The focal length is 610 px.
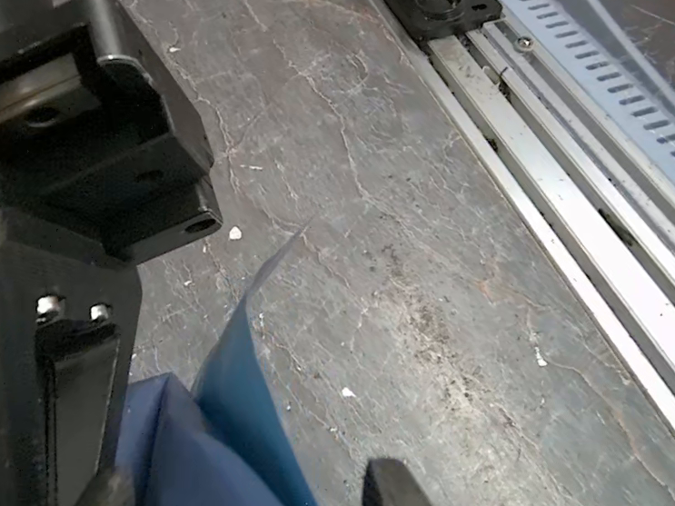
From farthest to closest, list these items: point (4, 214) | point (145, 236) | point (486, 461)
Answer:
point (486, 461), point (145, 236), point (4, 214)

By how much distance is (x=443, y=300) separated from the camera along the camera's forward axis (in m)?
0.320

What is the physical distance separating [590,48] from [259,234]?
0.882ft

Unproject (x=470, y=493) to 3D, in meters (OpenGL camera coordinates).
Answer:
(0.050, -0.089, -0.273)

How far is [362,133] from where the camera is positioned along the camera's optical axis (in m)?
0.377

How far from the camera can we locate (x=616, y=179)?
1.212ft

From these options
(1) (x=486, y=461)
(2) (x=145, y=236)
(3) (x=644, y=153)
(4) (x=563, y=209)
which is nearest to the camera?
(2) (x=145, y=236)

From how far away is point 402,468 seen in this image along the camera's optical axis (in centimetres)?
9.8

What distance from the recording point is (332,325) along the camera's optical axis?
0.306 m

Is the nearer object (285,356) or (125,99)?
(125,99)

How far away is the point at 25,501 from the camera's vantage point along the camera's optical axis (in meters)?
0.096

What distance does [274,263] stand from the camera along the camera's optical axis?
12.45 inches

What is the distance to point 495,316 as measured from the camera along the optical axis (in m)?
0.318

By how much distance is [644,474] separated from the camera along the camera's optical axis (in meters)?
0.285

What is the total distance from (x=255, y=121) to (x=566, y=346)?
206mm

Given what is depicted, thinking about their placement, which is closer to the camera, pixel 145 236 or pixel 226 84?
pixel 145 236

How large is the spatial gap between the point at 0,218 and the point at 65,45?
0.028m

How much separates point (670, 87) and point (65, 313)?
41.8 cm

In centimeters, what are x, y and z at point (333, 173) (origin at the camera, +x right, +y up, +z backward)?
(-0.4, 4.5, -35.9)

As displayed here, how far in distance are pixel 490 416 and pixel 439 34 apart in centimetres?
25.2

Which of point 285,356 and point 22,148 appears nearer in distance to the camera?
point 22,148

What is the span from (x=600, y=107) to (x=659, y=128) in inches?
1.34

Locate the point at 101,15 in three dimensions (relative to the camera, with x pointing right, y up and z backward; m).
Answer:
(-0.037, 0.035, -0.088)
